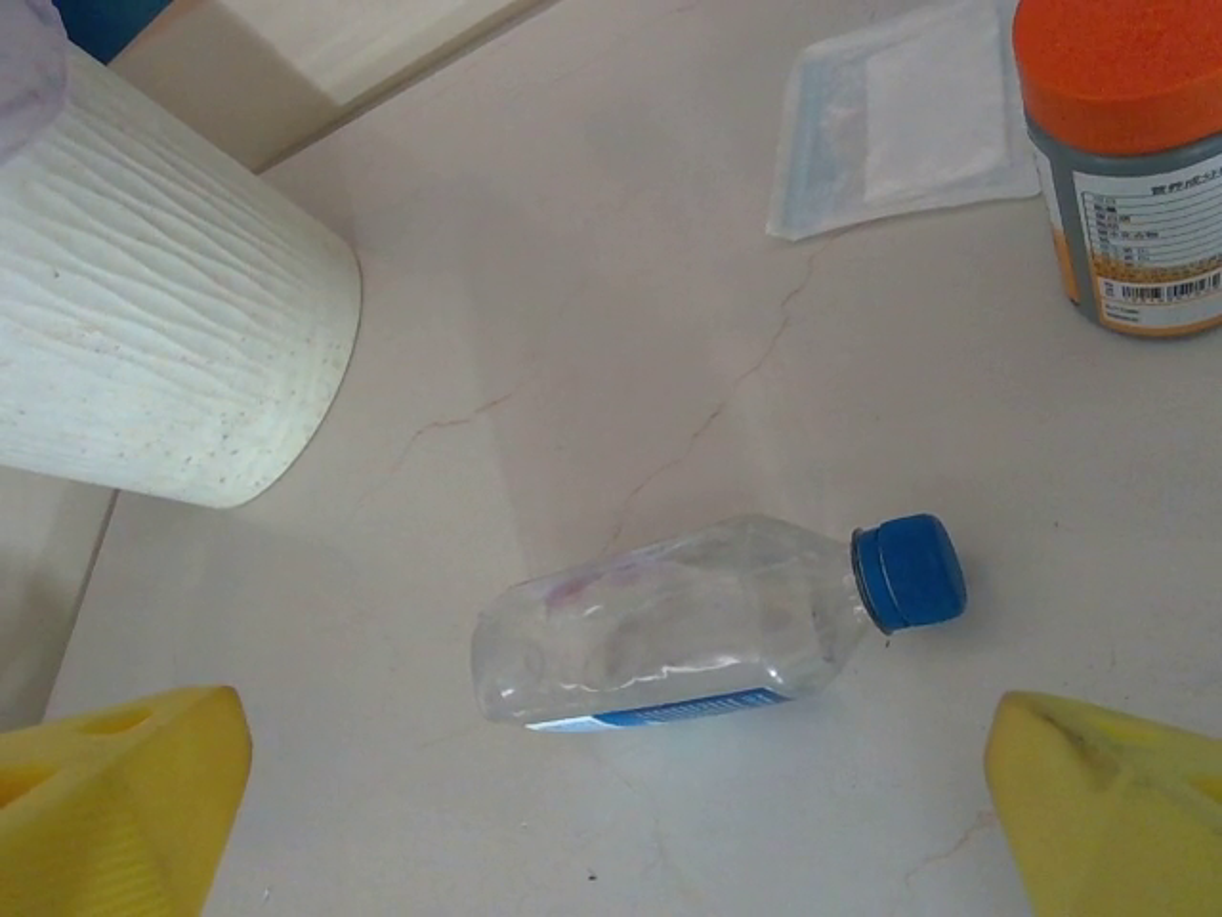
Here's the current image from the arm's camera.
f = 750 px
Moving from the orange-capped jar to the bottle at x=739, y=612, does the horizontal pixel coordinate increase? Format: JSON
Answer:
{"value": "no"}
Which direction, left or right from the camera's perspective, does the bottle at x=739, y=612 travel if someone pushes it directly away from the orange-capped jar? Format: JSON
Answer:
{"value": "left"}
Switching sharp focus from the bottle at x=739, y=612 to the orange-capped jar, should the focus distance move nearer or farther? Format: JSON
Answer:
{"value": "nearer"}
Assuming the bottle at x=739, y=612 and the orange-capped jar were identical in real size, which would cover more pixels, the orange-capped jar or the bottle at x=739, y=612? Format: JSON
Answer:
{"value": "the orange-capped jar"}
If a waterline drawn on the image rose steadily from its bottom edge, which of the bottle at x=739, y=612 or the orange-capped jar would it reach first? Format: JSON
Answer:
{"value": "the bottle"}
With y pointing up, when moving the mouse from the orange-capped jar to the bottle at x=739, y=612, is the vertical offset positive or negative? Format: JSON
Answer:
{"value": "negative"}
